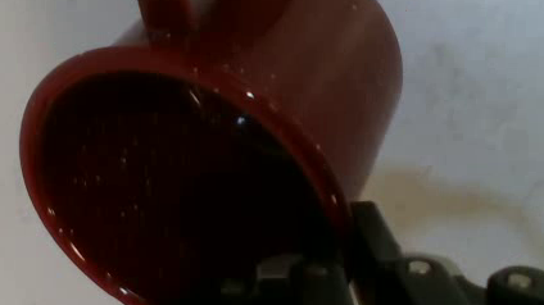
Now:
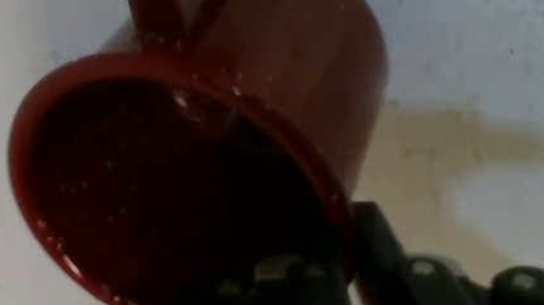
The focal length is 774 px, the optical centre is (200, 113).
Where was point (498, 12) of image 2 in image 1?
[418, 134]
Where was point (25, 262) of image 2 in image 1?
out of view
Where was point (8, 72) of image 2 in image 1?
out of view
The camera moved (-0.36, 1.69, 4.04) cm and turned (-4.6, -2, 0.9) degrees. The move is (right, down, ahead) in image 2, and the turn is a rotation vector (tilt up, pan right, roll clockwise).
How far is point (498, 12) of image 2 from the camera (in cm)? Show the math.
Same point in image 1: (418, 134)
Lens distortion: small
Corrected for the turn = (418, 134) rotated by (4.6, 2, -0.9) degrees = (448, 68)
Disparity in y = 68 - 12 = 56 px
Pixels from centre = 68 - 113 = -45 px
Depth = (focal length × move down - pixels from centre × move ahead) / disparity = (774 × 1.69 - (-45) × 4.04) / 56 = (1308.06 - (-181.8)) / 56 = 1489.86 / 56 = 26.6 cm
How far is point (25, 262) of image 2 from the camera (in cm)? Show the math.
Same point in image 1: out of view, so can't triangulate
Estimated depth ≈ 33.9 cm
